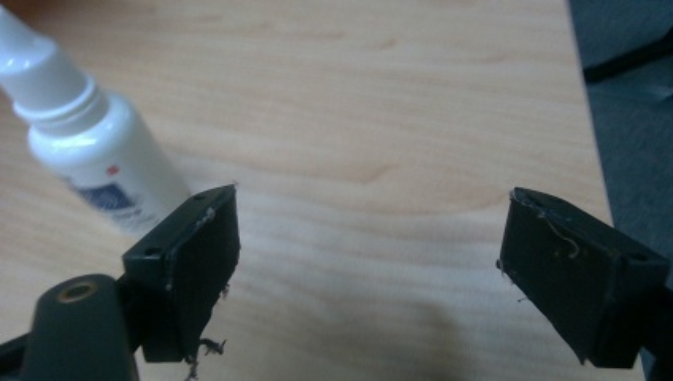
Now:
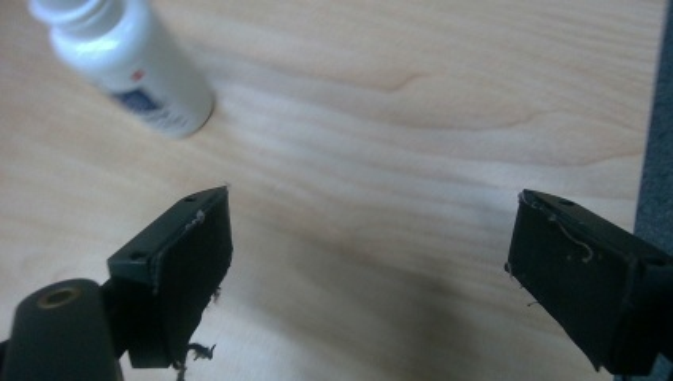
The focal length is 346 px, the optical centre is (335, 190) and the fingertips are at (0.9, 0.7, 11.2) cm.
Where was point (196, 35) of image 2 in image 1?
[175, 142]
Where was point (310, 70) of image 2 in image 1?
[287, 168]
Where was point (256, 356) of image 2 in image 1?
out of view
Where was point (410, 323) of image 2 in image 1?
out of view
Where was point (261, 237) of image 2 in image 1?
[236, 342]
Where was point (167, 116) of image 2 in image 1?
[139, 213]
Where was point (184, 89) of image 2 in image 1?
[159, 187]
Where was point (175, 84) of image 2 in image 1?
[150, 182]
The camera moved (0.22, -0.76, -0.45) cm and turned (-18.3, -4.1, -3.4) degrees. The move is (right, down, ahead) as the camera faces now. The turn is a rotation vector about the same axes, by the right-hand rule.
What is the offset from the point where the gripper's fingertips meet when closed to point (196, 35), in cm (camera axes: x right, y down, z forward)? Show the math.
Match in image 1: (175, 142)
Lens distortion: small
Corrected for the turn = (175, 142) rotated by (18.3, 4.1, 3.4) degrees = (196, 13)
Shift in y = 13 - 35 = -22 px
Pixels from centre = 13 - 190 = -177 px
Depth = (focal length · move down - pixels from centre · move ahead) / shift = (346 · (-0.76) - (-177) · (-0.45)) / (-22) = (-262.96 - 79.65) / (-22) = -342.61 / (-22) = 15.6 cm
Right of the camera = (x - centre x) · depth / focal length = (196 - 335) · 15.6 / 346 = -6.3 cm
Down from the camera = (y - centre y) · depth / focal length = (35 - 190) · 15.6 / 346 = -7.0 cm
From the fingertips = (right, down, depth) - fingertips = (-6.3, -7.0, 15.6) - (0.9, 0.7, 11.2) = (-7.2, -7.7, 4.4) cm
Is that point where the fingertips would close? no
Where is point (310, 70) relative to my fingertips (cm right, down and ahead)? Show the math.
Match in image 1: (287, 168)
Lens distortion: small
Corrected for the turn = (287, 168) rotated by (18.3, 4.1, 3.4) degrees = (314, 49)
Shift in y = 49 - 70 = -21 px
Pixels from centre = 49 - 190 = -141 px
Depth = (focal length · move down - pixels from centre · move ahead) / shift = (346 · (-0.76) - (-141) · (-0.45)) / (-21) = (-262.96 - 63.45) / (-21) = -326.41 / (-21) = 15.5 cm
Right of the camera = (x - centre x) · depth / focal length = (310 - 335) · 15.5 / 346 = -1.1 cm
Down from the camera = (y - centre y) · depth / focal length = (70 - 190) · 15.5 / 346 = -5.4 cm
From the fingertips = (right, down, depth) - fingertips = (-1.1, -5.4, 15.5) - (0.9, 0.7, 11.2) = (-2.0, -6.1, 4.3) cm
Is that point where the fingertips would close? no
